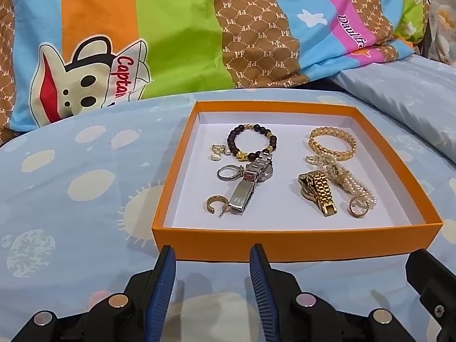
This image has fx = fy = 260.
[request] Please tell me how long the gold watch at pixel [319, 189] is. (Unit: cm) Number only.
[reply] 3.7
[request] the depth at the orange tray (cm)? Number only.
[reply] 14.8
